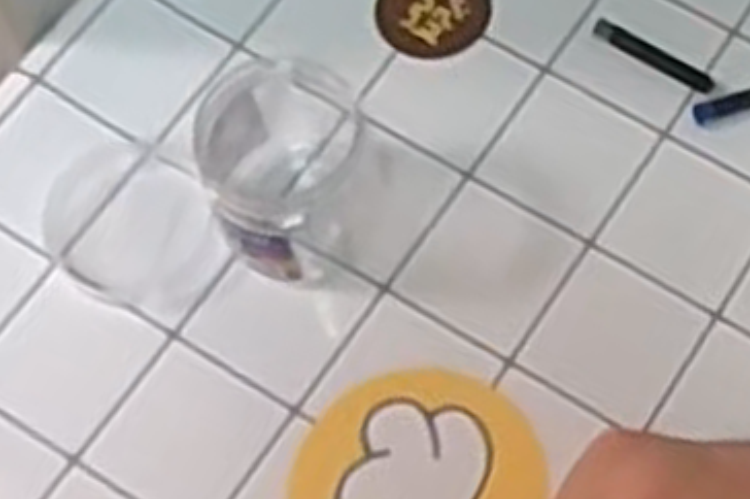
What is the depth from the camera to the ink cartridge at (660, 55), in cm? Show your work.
Edge pixels: (594, 24), (713, 90)
Real size parallel to the image plane ≈ 4.7 cm
Size in the image = √((713 − 594)² + (90 − 24)²) = 136 px
Focal length ≈ 1620 px
Depth = focal length × real size / size in the image = 1620 × 4.7 / 136 = 56.0 cm
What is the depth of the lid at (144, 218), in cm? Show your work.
Edge pixels: (63, 171), (204, 288)
Real size parallel to the image plane ≈ 6.0 cm
Size in the image = √((204 − 63)² + (288 − 171)²) = 183 px
Depth = focal length × real size / size in the image = 1620 × 6.0 / 183 = 53.1 cm
